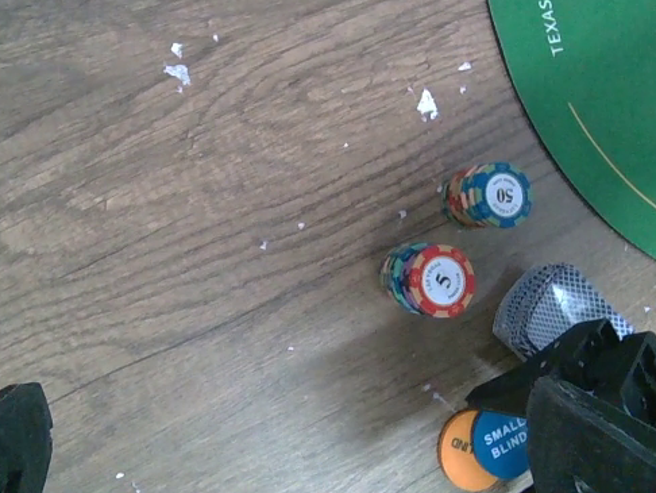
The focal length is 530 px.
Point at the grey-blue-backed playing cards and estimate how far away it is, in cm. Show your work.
Location: (550, 304)
Edge pixels: (493, 322), (601, 295)
Size in the image = sqrt((601 - 493)^2 + (322 - 295)^2) = 111 px
True size: about 7.0 cm
Distance from the camera = focal length * true size / size in the image = 530 * 7.0 / 111 = 33.4 cm
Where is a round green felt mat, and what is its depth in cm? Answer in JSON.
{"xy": [632, 56], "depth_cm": 40.3}
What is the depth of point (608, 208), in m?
0.38
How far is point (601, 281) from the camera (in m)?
0.37
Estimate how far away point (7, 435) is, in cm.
8.1
